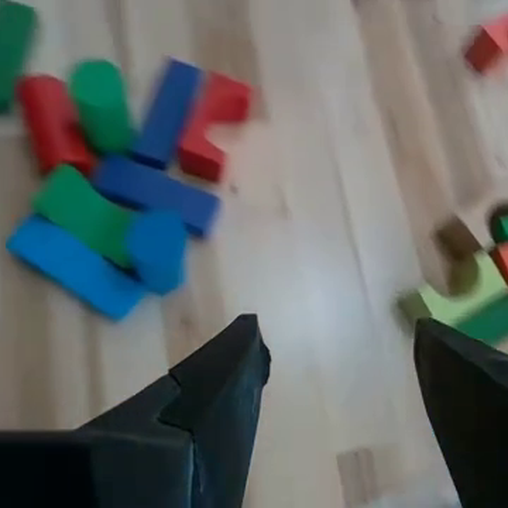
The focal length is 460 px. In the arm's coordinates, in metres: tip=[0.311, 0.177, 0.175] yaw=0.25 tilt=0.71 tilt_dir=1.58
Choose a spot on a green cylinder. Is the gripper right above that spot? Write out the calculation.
Green cylinder: pixel (98, 83)
Spot straight below the gripper: (260, 380)
Offset right in the image ≈ -0.099 m
Offset up in the image ≈ 0.146 m
Image right, in the arm's axes = (cos(yaw), sin(yaw)) = (cos(0.25), sin(0.25)) = (0.969, 0.247)
Image up, in the arm's axes = (-sin(yaw), cos(yaw)) = (-0.247, 0.969)
Move = offset right × image right + offset up × image up = -0.099 × (0.969, 0.247) + 0.146 × (-0.247, 0.969) = (-0.132, 0.117) m
New position = tip + move = (0.311, 0.177) + (-0.132, 0.117) = (0.179, 0.294) m
Distance to move = √((-0.132)² + 0.117²) = 0.176 m
Lined up (within 0.02 m)? 0.176 ≥ 0.02, so no
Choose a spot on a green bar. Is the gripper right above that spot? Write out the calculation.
Green bar: pixel (3, 54)
Spot straight below the gripper: (260, 380)
Offset right in the image ≈ -0.168 m
Offset up in the image ≈ 0.190 m
Image right, in the arm's axes = (cos(yaw), sin(yaw)) = (cos(0.25), sin(0.25)) = (0.969, 0.247)
Image up, in the arm's axes = (-sin(yaw), cos(yaw)) = (-0.247, 0.969)
Move = offset right × image right + offset up × image up = -0.168 × (0.969, 0.247) + 0.190 × (-0.247, 0.969) = (-0.210, 0.143) m
New position = tip + move = (0.311, 0.177) + (-0.210, 0.143) = (0.101, 0.320) m
Distance to move = √((-0.210)² + 0.143²) = 0.254 m
Lined up (within 0.02 m)? 0.254 ≥ 0.02, so no
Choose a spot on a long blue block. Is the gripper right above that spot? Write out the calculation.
Long blue block: pixel (44, 244)
Spot straight below the gripper: (260, 380)
Offset right in the image ≈ -0.125 m
Offset up in the image ≈ 0.069 m
Image right, in the arm's axes = (cos(yaw), sin(yaw)) = (cos(0.25), sin(0.25)) = (0.969, 0.247)
Image up, in the arm's axes = (-sin(yaw), cos(yaw)) = (-0.247, 0.969)
Move = offset right × image right + offset up × image up = -0.125 × (0.969, 0.247) + 0.069 × (-0.247, 0.969) = (-0.138, 0.036) m
New position = tip + move = (0.311, 0.177) + (-0.138, 0.036) = (0.173, 0.213) m
Distance to move = √((-0.138)² + 0.036²) = 0.143 m
Lined up (within 0.02 m)? 0.143 ≥ 0.02, so no
